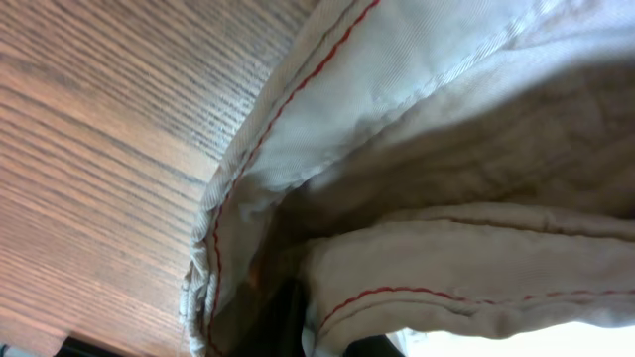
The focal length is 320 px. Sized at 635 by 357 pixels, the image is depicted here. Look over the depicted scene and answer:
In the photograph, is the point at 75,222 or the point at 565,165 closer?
the point at 565,165

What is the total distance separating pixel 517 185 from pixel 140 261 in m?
0.17

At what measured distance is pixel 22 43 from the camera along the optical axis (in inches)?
4.00

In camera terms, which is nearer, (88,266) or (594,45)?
(594,45)

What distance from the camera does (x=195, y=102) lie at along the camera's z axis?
0.11 m

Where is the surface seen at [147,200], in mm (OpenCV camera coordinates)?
(-73, 9, 136)

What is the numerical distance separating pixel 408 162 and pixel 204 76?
7.1cm

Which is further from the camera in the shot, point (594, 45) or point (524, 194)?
point (524, 194)

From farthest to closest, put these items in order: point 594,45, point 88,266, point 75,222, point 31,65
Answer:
point 88,266 > point 75,222 > point 31,65 > point 594,45

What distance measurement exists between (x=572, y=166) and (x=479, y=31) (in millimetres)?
57

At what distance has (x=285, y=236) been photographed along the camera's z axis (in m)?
0.12

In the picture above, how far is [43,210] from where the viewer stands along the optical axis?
5.84 inches

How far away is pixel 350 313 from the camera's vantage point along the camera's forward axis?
0.07 metres

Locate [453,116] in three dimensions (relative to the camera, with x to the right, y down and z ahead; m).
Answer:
(0.041, -0.019, 0.098)

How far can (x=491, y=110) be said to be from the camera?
0.317ft

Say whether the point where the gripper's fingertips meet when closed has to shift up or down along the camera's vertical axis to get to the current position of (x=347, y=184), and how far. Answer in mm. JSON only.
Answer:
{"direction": "up", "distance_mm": 32}

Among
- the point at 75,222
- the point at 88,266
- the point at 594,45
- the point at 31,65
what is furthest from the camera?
the point at 88,266

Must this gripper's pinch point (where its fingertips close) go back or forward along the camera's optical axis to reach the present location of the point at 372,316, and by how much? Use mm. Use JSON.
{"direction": "back", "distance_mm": 20}

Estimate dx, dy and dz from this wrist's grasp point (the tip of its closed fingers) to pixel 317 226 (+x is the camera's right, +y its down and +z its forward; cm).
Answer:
(0.0, -1.7, 2.2)

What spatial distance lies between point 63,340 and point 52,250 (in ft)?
0.36

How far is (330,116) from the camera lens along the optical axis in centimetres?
9.3

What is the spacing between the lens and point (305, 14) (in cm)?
8.6

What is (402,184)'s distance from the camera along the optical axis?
4.37 inches

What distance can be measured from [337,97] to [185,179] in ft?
0.24

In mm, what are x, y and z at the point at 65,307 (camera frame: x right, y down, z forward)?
(-160, 81, 201)

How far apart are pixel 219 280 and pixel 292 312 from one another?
1.46 inches

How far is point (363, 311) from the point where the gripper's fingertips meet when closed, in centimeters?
2.4
